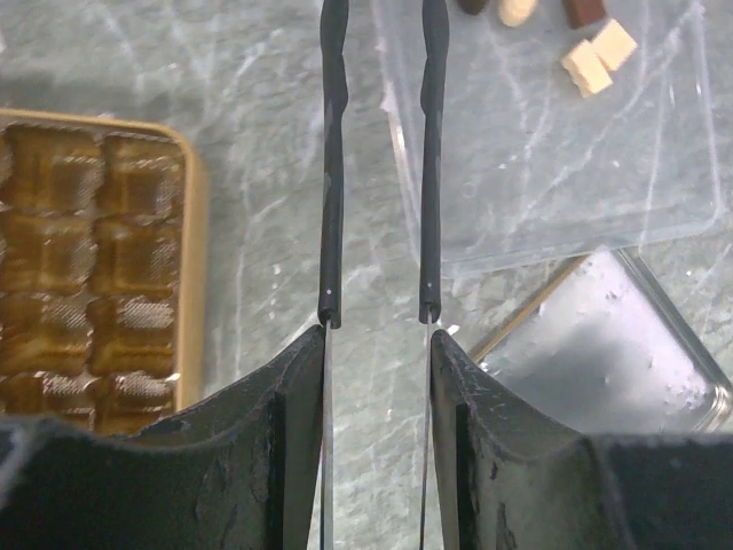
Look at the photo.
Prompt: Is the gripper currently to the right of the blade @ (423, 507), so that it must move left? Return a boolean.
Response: false

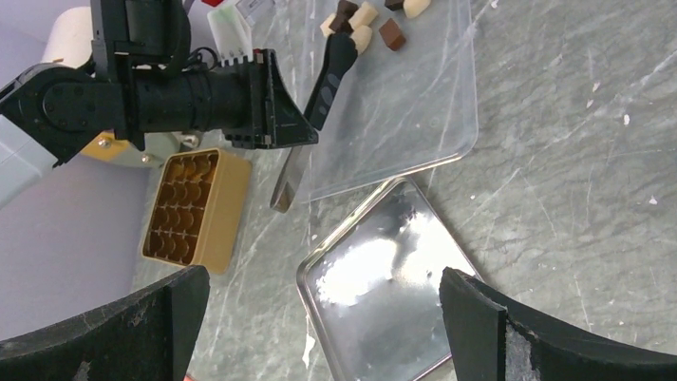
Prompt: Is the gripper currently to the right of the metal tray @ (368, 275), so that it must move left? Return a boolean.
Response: false

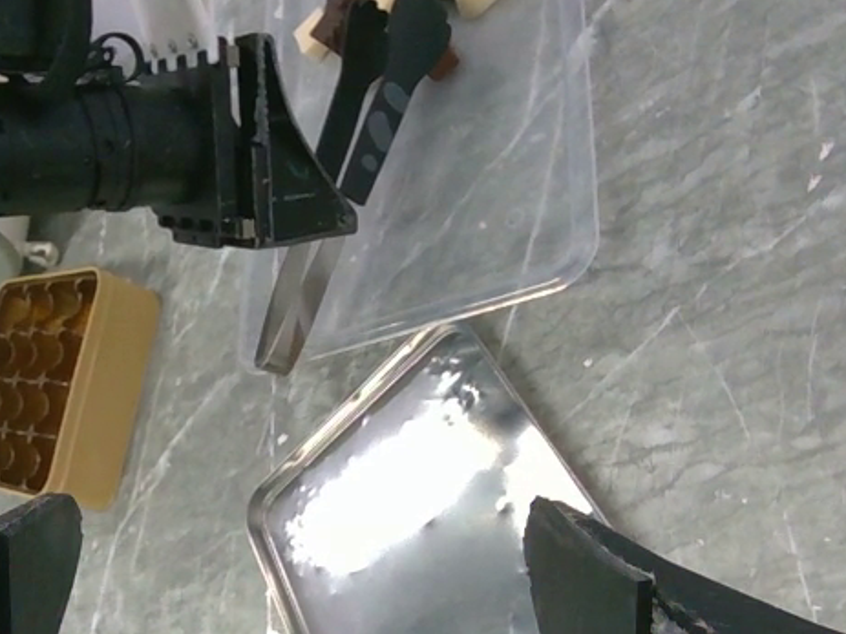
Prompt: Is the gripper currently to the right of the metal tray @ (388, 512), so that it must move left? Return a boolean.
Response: false

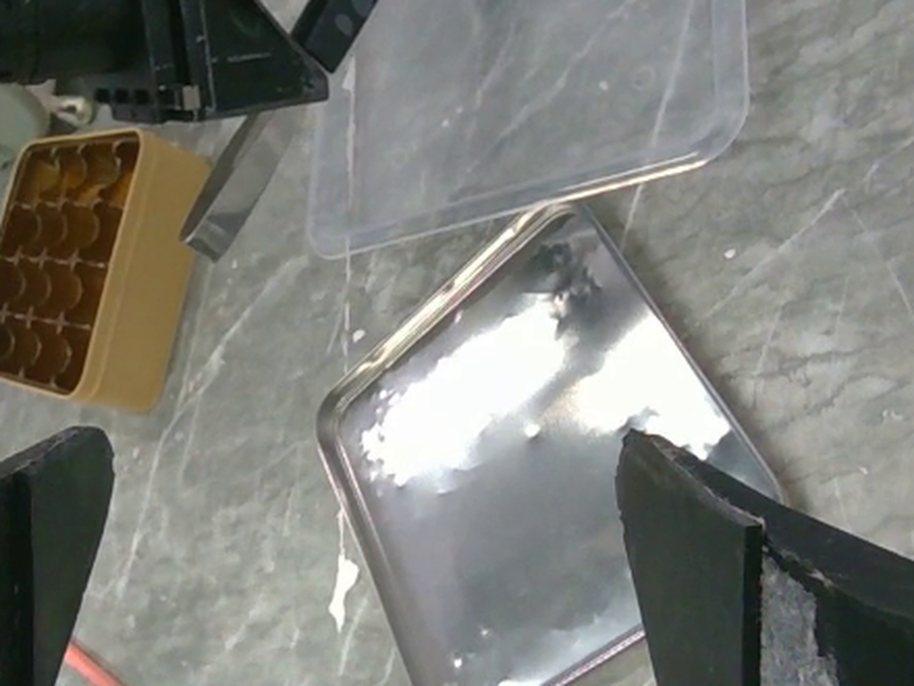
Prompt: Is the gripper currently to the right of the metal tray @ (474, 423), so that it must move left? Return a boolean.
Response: false

